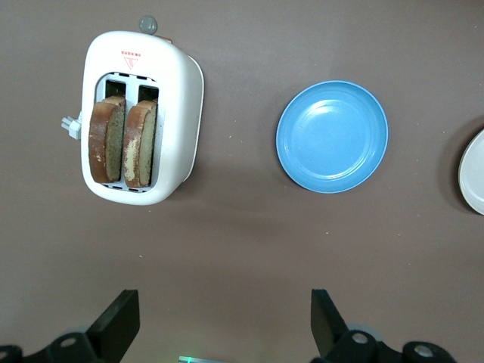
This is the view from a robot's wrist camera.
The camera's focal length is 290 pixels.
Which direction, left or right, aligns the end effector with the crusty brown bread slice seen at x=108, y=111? Left.
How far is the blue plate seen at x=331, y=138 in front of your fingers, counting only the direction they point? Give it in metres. About 0.379 metres.
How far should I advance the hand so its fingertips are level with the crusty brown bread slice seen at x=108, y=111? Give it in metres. About 0.179 metres.
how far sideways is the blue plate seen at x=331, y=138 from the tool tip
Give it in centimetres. Right 16.8 centimetres.
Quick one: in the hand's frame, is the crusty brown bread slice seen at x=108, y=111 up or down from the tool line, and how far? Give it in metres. Up 0.130 metres.
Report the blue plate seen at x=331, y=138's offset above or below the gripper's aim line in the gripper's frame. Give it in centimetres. Up 11.4 centimetres.
